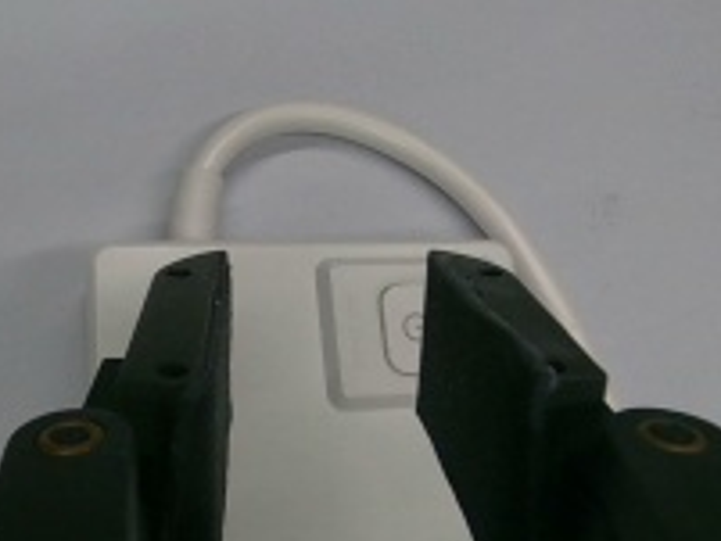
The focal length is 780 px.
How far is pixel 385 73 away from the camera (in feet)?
0.643

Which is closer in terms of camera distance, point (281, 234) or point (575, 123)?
point (281, 234)

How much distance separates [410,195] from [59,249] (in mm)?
81

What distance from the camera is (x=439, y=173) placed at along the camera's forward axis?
187 mm

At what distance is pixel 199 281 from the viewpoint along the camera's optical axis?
0.329 feet

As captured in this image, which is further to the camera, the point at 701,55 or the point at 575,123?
the point at 701,55

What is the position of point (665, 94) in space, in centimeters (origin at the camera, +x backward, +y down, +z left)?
(-22.0, -4.7, -8.1)

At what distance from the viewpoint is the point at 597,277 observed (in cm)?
19.5

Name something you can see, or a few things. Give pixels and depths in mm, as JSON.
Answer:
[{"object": "strip", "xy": [306, 474], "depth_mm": 137}, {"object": "rocker switch", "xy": [378, 327], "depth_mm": 148}]

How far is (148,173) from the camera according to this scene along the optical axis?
0.561 feet

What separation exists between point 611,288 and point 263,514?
0.349ft

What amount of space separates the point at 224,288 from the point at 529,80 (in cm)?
13.1

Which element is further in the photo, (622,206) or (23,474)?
(622,206)

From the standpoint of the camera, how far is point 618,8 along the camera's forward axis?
0.737 ft

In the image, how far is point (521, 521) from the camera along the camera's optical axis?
0.087 m

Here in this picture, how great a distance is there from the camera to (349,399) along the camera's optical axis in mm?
142

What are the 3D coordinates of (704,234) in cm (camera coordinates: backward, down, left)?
(-21.0, -0.9, -8.7)

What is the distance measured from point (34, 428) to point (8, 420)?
0.087 metres
